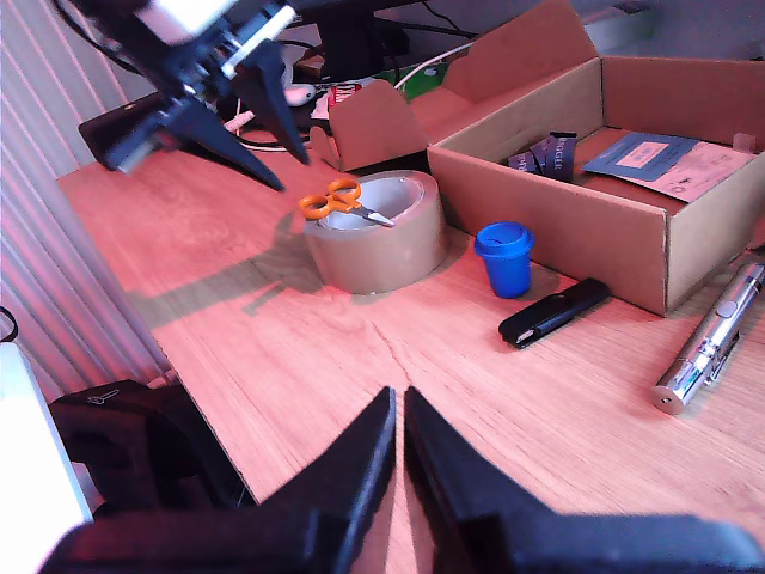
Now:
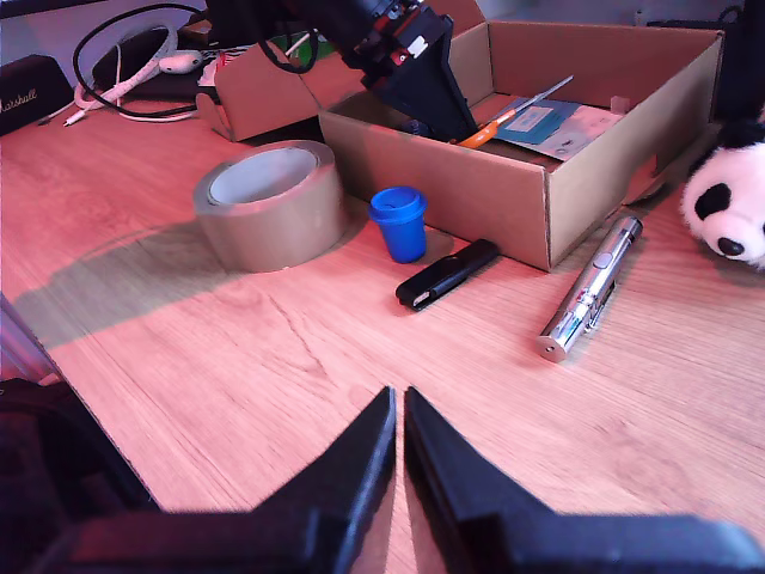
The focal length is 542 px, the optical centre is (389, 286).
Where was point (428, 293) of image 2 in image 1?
[532, 331]
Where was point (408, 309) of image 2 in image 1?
[510, 345]
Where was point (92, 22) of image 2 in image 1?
hidden
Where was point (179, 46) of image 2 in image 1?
[294, 79]
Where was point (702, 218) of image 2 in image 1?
out of view
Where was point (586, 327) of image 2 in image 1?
[706, 379]
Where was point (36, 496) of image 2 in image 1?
[138, 492]
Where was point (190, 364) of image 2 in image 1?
[298, 383]
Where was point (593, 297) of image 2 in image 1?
[715, 347]
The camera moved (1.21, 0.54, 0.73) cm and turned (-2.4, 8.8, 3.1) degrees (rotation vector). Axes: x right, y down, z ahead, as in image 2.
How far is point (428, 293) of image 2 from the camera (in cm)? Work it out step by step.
Match in image 1: (532, 331)
Lens distortion: small
With the camera's turn undone = (532, 331) rotated by (2.4, -8.8, -3.1) degrees = (447, 302)
Disparity in x = 447 - 428 = 19 px
Pixels from centre = 447 - 389 = 58 px
Depth = (focal length * move right - pixels from centre * move ahead) / disparity = (542 * 1.21 - 58 * 0.73) / 19 = (655.82 - 42.34) / 19 = 613.48 / 19 = 32.3 cm
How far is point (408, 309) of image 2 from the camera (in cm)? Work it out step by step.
Match in image 1: (510, 345)
Lens distortion: small
With the camera's turn undone = (510, 345) rotated by (2.4, -8.8, -3.1) degrees = (427, 317)
Disparity in x = 427 - 408 = 19 px
Pixels from centre = 427 - 389 = 38 px
Depth = (focal length * move right - pixels from centre * move ahead) / disparity = (542 * 1.21 - 38 * 0.73) / 19 = (655.82 - 27.74) / 19 = 628.08 / 19 = 33.1 cm
